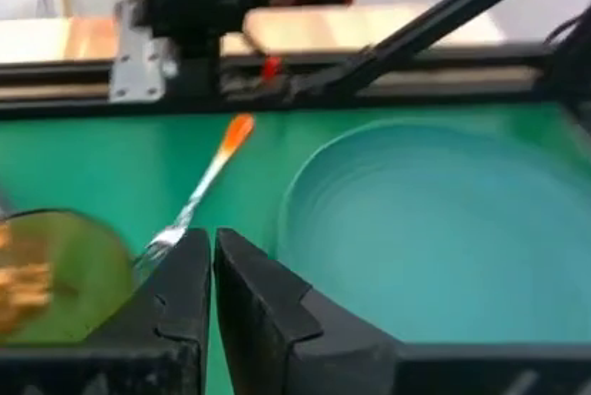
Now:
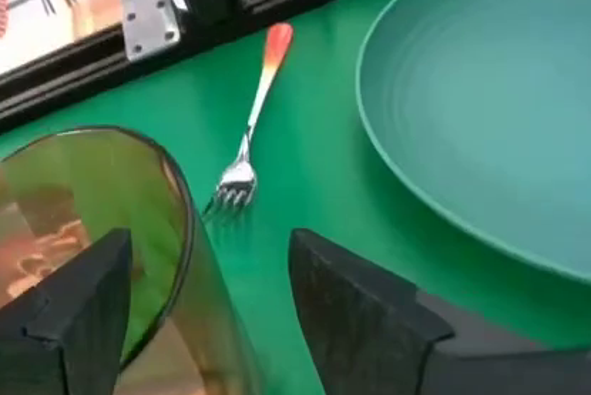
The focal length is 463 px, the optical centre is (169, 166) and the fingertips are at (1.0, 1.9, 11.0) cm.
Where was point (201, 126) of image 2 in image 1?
[154, 181]
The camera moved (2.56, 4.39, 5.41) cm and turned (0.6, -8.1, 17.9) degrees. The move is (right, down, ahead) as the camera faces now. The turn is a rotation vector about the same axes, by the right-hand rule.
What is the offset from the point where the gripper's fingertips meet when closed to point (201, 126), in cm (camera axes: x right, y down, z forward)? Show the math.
Same point in image 1: (154, 181)
Lens distortion: small
Without the rotation = (154, 181) rotated by (-0.6, 8.1, -17.9) degrees = (225, 180)
Disparity in y = 180 − 126 = 54 px
Pixels from centre = 180 − 166 = 14 px
Depth = (focal length × move down − pixels from centre × move ahead) ÷ disparity = (463 × 4.39 − 14 × 5.41) ÷ 54 = (2032.57 − 75.74) ÷ 54 = 1956.83 ÷ 54 = 36.2 cm
Right of the camera = (x − centre x) × depth ÷ focal length = (201 − 169) × 36.2 ÷ 463 = 2.5 cm
Down from the camera = (y − centre y) × depth ÷ focal length = (126 − 166) × 36.2 ÷ 463 = -3.1 cm
From the fingertips = (right, down, depth) − fingertips = (2.5, -3.1, 36.2) − (1.0, 1.9, 11.0) = (1.5, -5.0, 25.2) cm
Between the fingers? no
